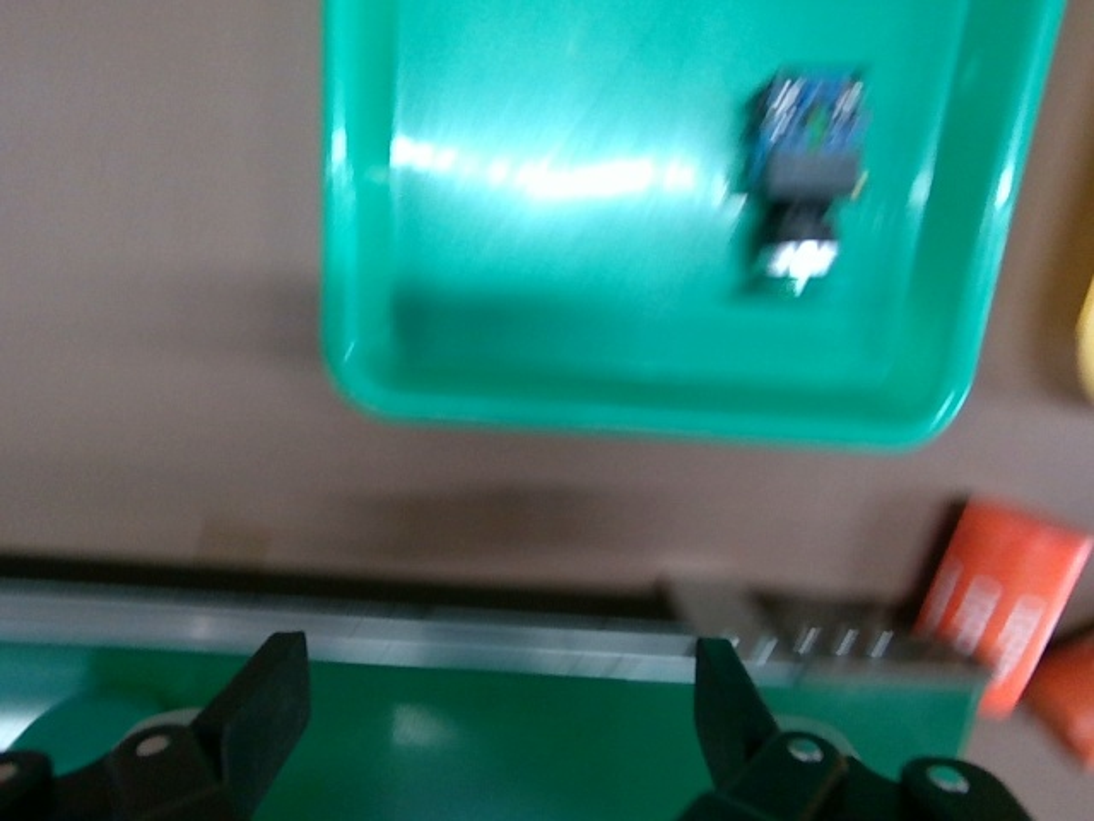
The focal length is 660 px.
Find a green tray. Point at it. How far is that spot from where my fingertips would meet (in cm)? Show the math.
Where the fingertips would meet: pixel (507, 654), depth ≈ 16.4 cm
Green tray: pixel (541, 226), depth ≈ 26.2 cm
Ahead = object depth - fingertip depth = 26.2 - 16.4 = 9.8 cm
Right of the fingertips ≈ 0.7 cm
Down from the fingertips ≈ -13.3 cm
Straight-line distance = √(ahead² + right² + down²) = √(9.8² + 0.7² + (-13.3)²) = 16.5 cm
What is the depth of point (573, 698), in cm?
23.4
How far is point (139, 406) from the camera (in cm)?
27.0
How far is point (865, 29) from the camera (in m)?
0.25
